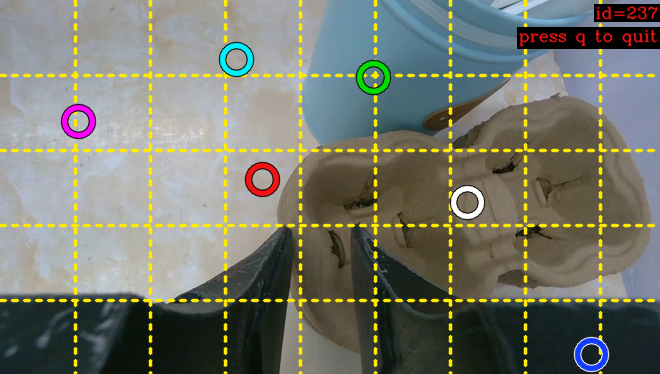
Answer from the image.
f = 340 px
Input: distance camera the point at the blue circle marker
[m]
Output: 0.030 metres
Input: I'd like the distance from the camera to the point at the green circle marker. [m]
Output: 0.163 metres
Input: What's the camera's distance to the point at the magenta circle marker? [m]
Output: 0.219 metres
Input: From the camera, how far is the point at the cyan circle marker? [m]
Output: 0.255 metres
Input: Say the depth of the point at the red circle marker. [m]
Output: 0.236 metres
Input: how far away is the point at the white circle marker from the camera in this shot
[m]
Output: 0.180 metres
